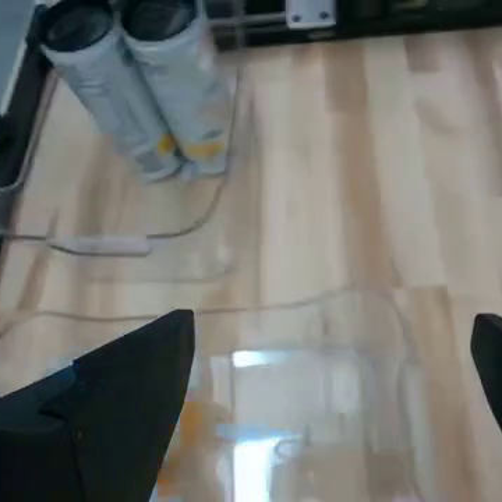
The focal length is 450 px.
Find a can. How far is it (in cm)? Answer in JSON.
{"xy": [78, 32], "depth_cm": 29.4}
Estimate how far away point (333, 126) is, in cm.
43.3
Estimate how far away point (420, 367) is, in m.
0.33
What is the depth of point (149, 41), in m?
0.29
